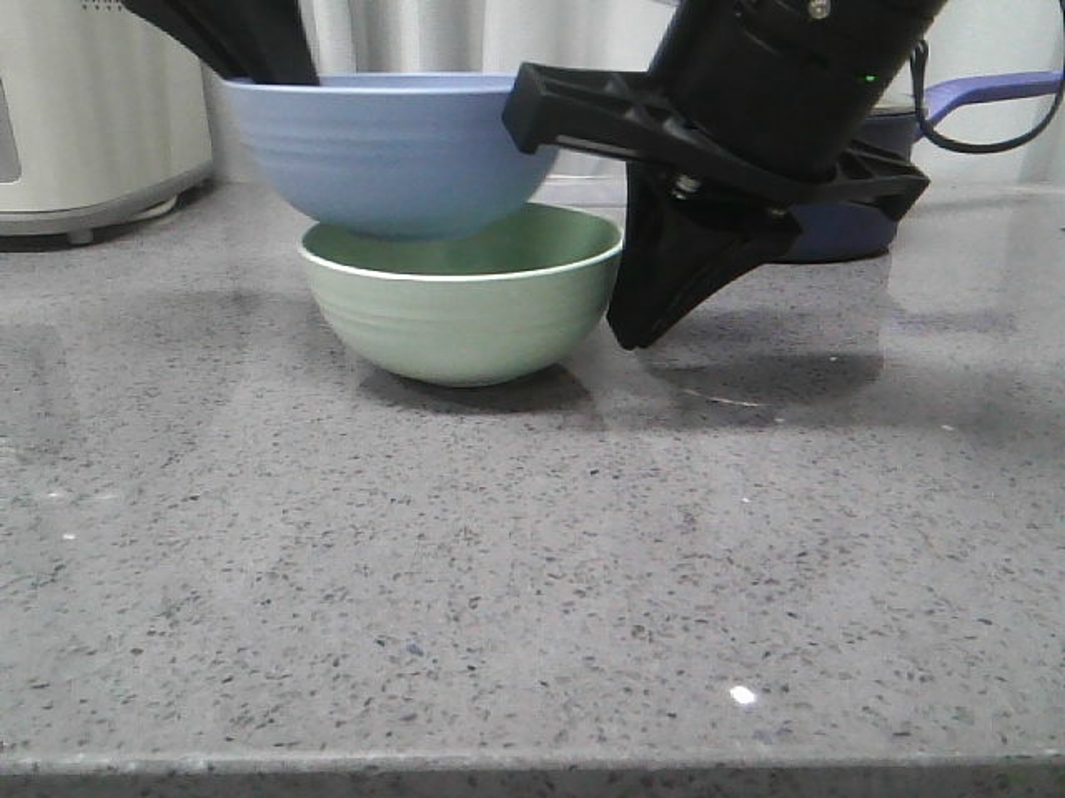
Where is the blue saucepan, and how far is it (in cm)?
(837, 228), 48.8 cm
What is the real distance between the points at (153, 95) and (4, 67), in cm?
11.2
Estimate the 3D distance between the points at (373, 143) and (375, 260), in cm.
11.8
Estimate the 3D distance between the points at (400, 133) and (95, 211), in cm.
34.9
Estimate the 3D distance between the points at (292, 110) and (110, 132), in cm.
33.3
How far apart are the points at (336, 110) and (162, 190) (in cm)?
39.2
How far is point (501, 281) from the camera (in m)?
0.278
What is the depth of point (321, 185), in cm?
28.0
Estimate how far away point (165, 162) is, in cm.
59.6
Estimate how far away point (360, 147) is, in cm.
26.7
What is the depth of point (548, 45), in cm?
73.8
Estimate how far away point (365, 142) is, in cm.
26.5
